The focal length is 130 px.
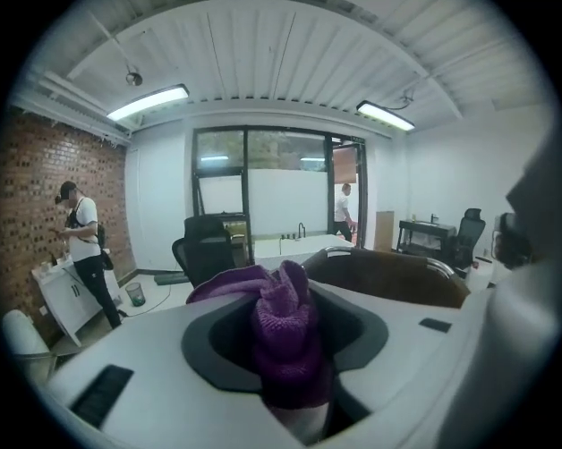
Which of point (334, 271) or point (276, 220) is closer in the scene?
point (334, 271)

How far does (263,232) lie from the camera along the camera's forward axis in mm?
2420

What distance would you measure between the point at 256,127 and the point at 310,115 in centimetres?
95.8

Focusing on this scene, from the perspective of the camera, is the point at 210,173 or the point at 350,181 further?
the point at 350,181

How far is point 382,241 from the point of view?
9.144ft

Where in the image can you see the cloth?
(284,328)

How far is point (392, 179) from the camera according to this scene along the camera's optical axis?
2519 millimetres

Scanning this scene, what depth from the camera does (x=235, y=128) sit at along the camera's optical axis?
2.024m

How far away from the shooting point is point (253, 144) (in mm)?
2146

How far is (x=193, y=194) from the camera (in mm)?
2080

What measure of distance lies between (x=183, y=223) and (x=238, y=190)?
3.475 ft

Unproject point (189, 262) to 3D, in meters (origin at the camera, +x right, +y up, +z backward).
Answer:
(-0.643, -0.269, -0.829)

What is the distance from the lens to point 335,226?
2.724 meters

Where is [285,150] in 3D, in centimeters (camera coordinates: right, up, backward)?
(8.7, 134.9, -227.3)

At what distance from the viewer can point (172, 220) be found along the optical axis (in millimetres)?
1836

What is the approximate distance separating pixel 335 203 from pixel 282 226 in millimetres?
1211

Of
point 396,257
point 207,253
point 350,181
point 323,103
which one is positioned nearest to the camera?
point 396,257

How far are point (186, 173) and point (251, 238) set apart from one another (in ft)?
5.098
